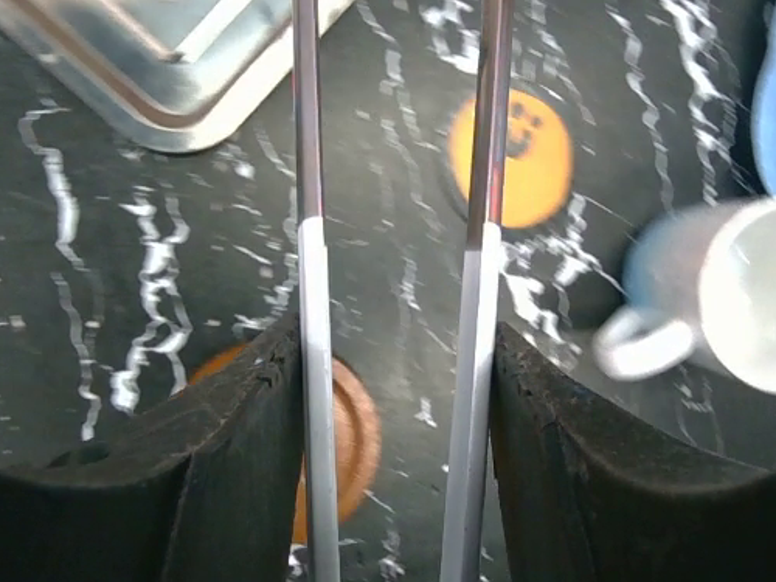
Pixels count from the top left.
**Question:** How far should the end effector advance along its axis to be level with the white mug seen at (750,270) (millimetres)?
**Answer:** 138

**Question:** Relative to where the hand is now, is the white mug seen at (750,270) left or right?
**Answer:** right

